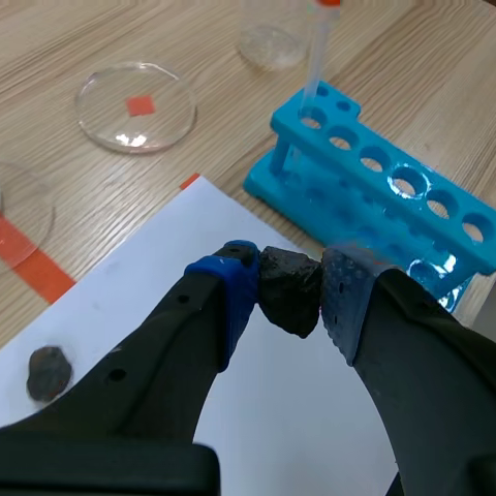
Question: Would you mind estimating how wide the dark rock @ <289, 276> is? A rough figure will do. Tell me briefly.
Answer: The true width of the dark rock @ <289, 276> is 0.02m.

Question: How far would I have to move to get from the paper @ <292, 426> to the dark rock @ <289, 276> in a straight line? A rough figure will do. Tell me briefly.
Answer: The distance from the paper @ <292, 426> to the dark rock @ <289, 276> is 0.12m.

Question: What distance separates the dark rock @ <289, 276> from the camera? A rough figure will do. Tell me briefly.
Answer: The camera sees the dark rock @ <289, 276> at a depth of 0.14m.

